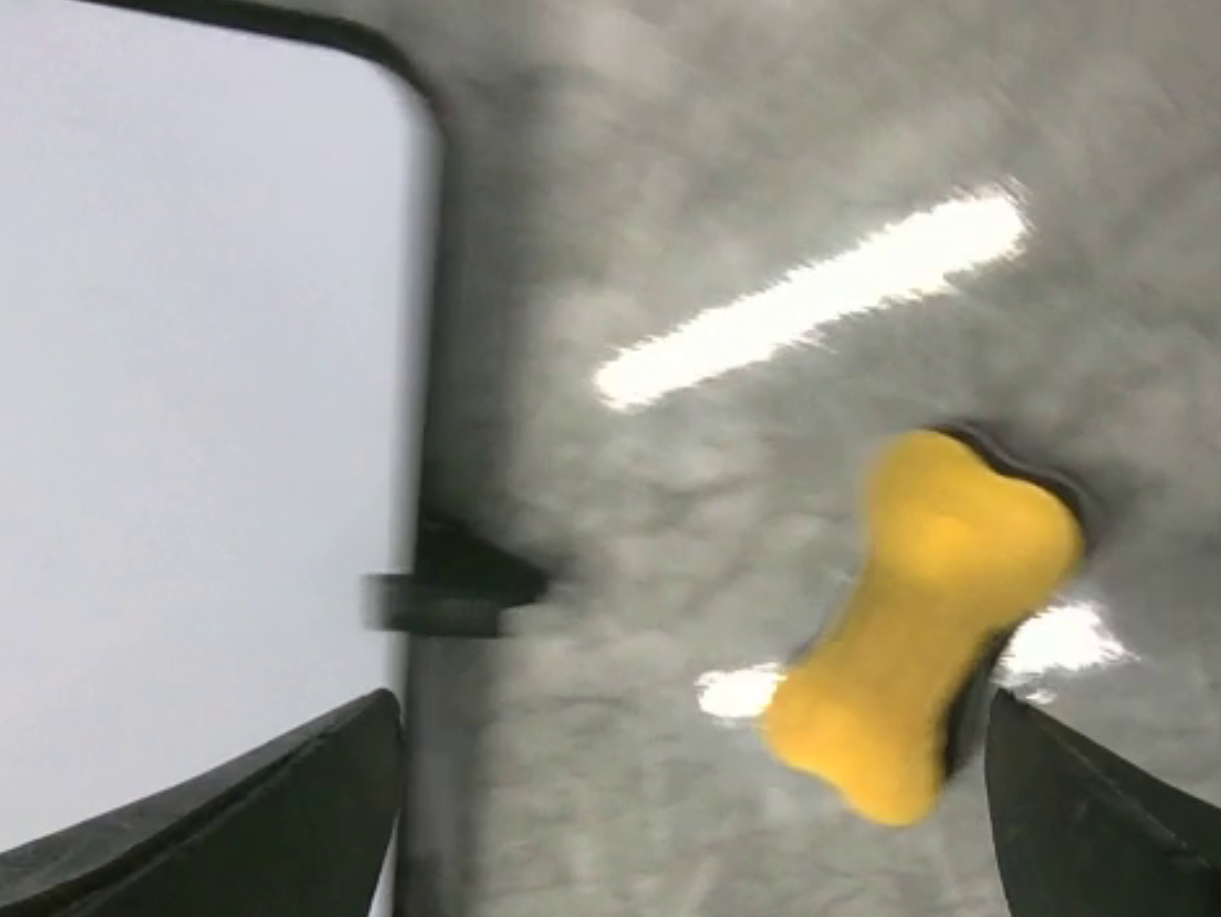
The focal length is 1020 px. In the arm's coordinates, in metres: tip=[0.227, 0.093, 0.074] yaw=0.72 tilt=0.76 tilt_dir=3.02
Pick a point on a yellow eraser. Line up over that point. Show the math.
Yellow eraser: at (972, 546)
Spot straight below the gripper: (838, 624)
Gap right in the image ≈ 0.024 m
Gap up in the image ≈ 0.019 m
Image right, in the arm's axes = (cos(yaw), sin(yaw)) = (cos(0.72), sin(0.72)) = (0.752, 0.659)
Image up, in the arm's axes = (-sin(yaw), cos(yaw)) = (-0.659, 0.752)
Move = gap right × image right + gap up × image up = 0.024 × (0.752, 0.659) + 0.019 × (-0.659, 0.752) = (0.006, 0.030) m
Goal = tip + move = (0.227, 0.093) + (0.006, 0.030) = (0.233, 0.123) m
Distance to move = √(0.006² + 0.030²) = 0.031 m
Lined up already (within 0.02 m)? 0.031 ≥ 0.02, so no
